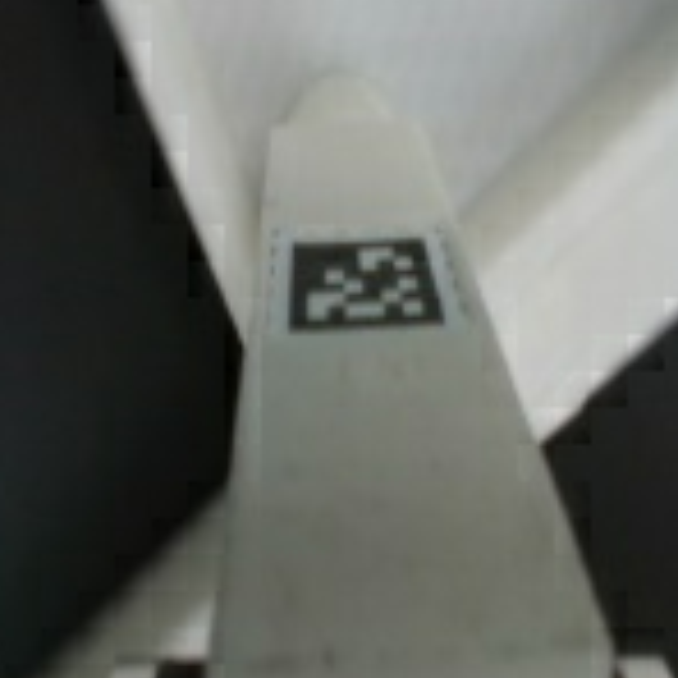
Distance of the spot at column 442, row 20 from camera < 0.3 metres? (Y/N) Y
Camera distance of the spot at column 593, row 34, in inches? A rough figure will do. approximately 7 inches
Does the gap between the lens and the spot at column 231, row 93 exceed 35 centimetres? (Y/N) N
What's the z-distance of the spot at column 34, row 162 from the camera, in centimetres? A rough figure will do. approximately 18 centimetres
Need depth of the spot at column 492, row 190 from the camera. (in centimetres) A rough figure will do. approximately 18 centimetres
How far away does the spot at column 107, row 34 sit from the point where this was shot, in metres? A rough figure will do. approximately 0.17 metres
